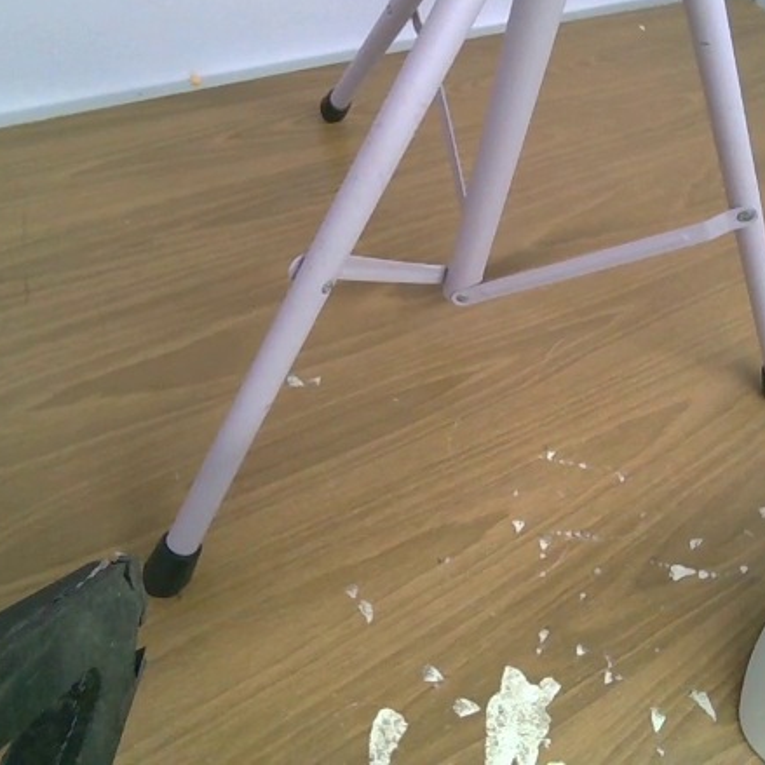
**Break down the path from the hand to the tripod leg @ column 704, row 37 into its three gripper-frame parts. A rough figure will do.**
right: 90 mm / up: 70 mm / forward: 198 mm

